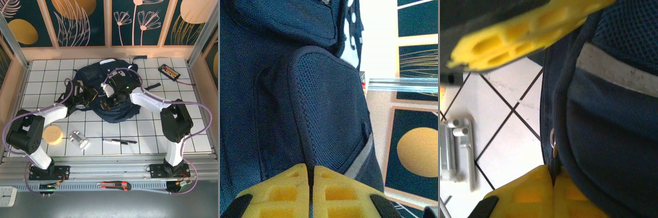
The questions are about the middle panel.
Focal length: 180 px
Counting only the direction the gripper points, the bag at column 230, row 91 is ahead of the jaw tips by 35 mm.
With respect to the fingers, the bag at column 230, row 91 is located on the left.
